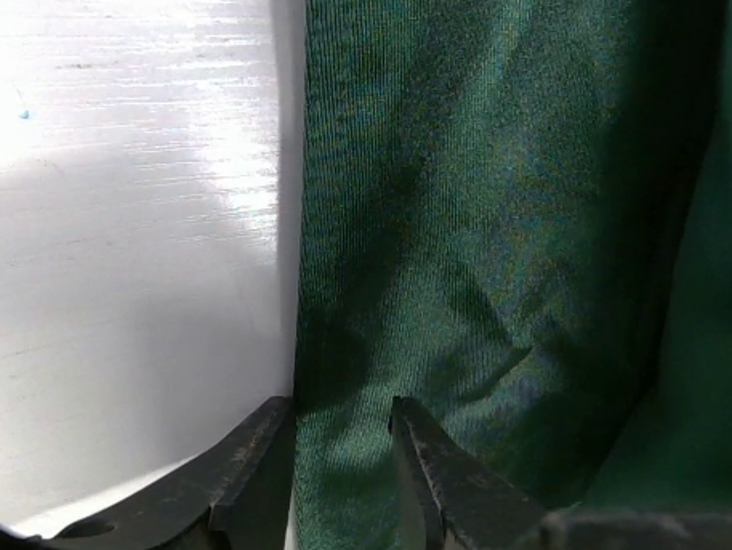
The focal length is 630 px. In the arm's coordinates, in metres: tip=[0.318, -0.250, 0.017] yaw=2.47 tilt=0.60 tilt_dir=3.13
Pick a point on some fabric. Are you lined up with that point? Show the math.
Fabric: at (510, 98)
Spot straight below the gripper: (334, 398)
Gap right in the picture ~ 0.042 m
Gap up in the picture ~ 0.066 m
Picture right, in the arm's axes = (cos(yaw), sin(yaw)) = (cos(2.47), sin(2.47)) = (-0.783, 0.622)
Picture up, in the arm's axes = (-sin(yaw), cos(yaw)) = (-0.622, -0.783)
Move = gap right * picture right + gap up * picture up = 0.042 * (-0.783, 0.622) + 0.066 * (-0.622, -0.783) = (-0.074, -0.026) m
New position = tip + move = (0.318, -0.250) + (-0.074, -0.026) = (0.244, -0.276) m
Distance to move = sqrt((-0.074)**2 + (-0.026)**2) = 0.078 m
Lined up (within 0.02 m)? 0.078 >= 0.02, so no
